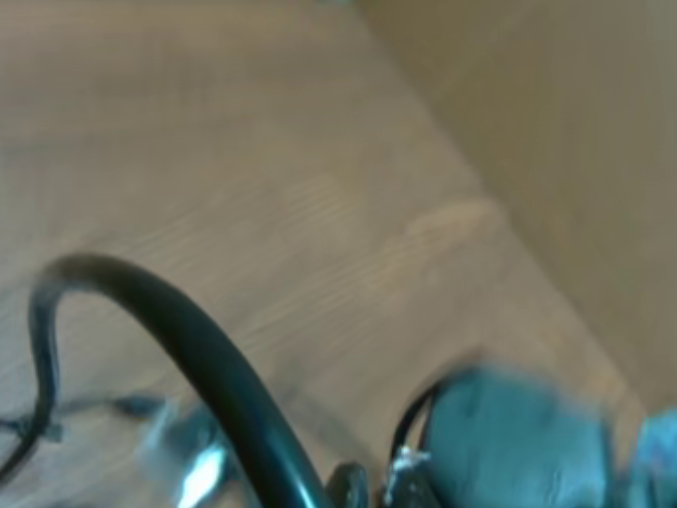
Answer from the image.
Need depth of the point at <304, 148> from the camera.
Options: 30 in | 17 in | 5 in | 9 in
30 in

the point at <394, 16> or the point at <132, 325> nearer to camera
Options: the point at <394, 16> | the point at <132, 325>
the point at <132, 325>

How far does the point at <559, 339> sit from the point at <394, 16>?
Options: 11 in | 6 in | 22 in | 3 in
22 in

